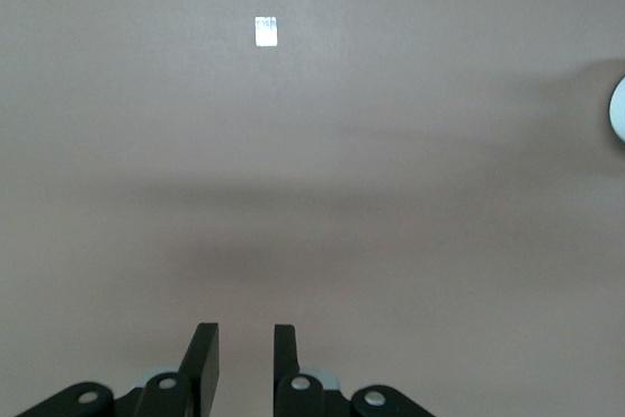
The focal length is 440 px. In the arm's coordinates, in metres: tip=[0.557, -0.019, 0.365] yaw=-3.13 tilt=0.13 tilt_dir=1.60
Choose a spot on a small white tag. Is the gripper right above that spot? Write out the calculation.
Small white tag: pixel (266, 29)
Spot straight below the gripper: (263, 167)
Offset right in the picture ≈ 0.007 m
Offset up in the picture ≈ 0.160 m
Picture right, in the arm's axes = (cos(yaw), sin(yaw)) = (cos(-3.13), sin(-3.13)) = (-1.000, -0.012)
Picture up, in the arm's axes = (-sin(yaw), cos(yaw)) = (0.012, -1.000)
Move = offset right × picture right + offset up × picture up = 0.007 × (-1.000, -0.012) + 0.160 × (0.012, -1.000) = (-0.005, -0.160) m
Target = tip + move = (0.557, -0.019) + (-0.005, -0.160) = (0.552, -0.179) m
Length of the move = √((-0.005)² + (-0.160)²) = 0.160 m
Lined up (within 0.02 m)? 0.160 ≥ 0.02, so no
